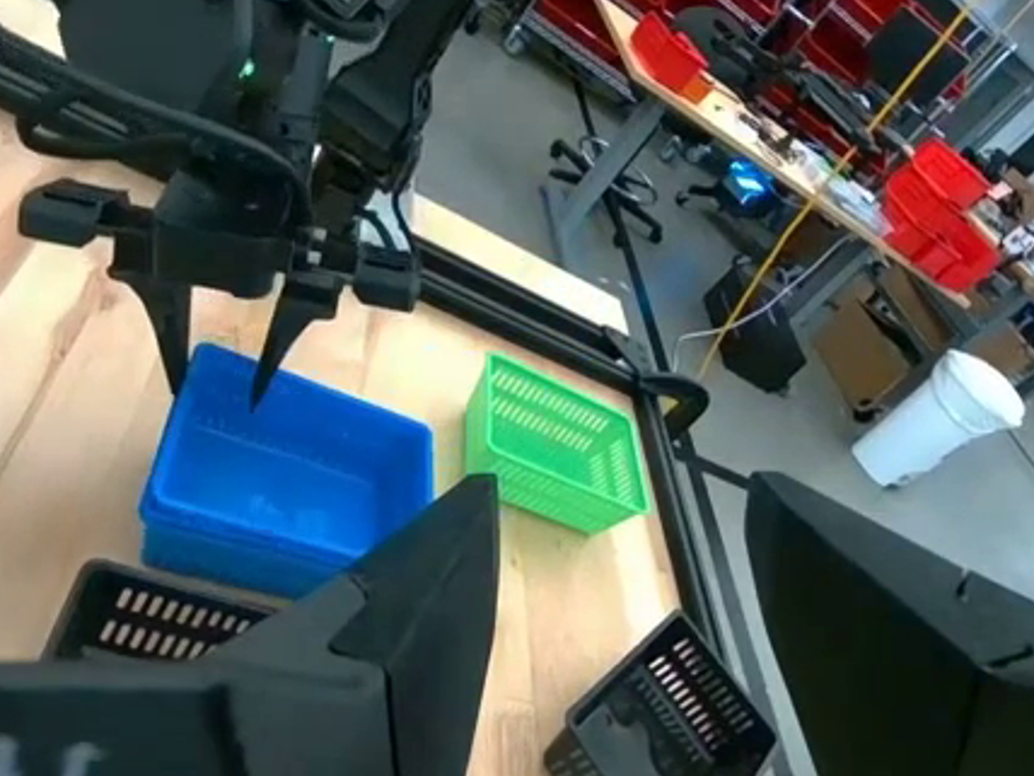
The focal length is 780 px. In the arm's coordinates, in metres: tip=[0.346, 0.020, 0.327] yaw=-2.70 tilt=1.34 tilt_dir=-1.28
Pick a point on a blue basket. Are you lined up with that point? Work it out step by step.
Blue basket: at (288, 482)
Where the gripper would land if lowered vertically: below the image
Gap right in the image ≈ -0.002 m
Gap up in the image ≈ 0.272 m
Image right, in the arm's axes = (cos(yaw), sin(yaw)) = (cos(-2.70), sin(-2.70)) = (-0.904, -0.427)
Image up, in the arm's axes = (-sin(yaw), cos(yaw)) = (0.427, -0.904)
Move = gap right × image right + gap up × image up = -0.002 × (-0.904, -0.427) + 0.272 × (0.427, -0.904) = (0.118, -0.245) m
Goal = tip + move = (0.346, 0.020) + (0.118, -0.245) = (0.464, -0.225) m
Distance to move = √(0.118² + (-0.245)²) = 0.272 m
Lined up (within 0.02 m)? 0.272 ≥ 0.02, so no
